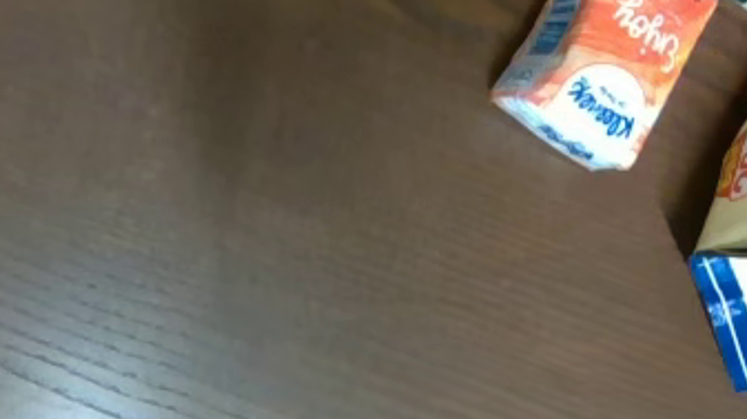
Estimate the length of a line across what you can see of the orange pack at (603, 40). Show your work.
True size ≈ 5.2 cm
Endpoints: (546, 9), (674, 80)
Size in the image = √((674 - 546)² + (80 - 9)²) = 146 px
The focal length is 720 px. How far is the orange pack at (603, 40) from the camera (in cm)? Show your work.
Distance from the camera = focal length × true size / size in the image = 720 × 5.2 / 146 = 25.6 cm
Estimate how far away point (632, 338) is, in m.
0.302
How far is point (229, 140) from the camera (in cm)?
26.6
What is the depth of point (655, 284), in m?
0.300
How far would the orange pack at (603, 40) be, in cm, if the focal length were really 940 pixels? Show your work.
Distance from the camera = focal length × true size / size in the image = 940 × 5.2 / 146 = 33.5 cm
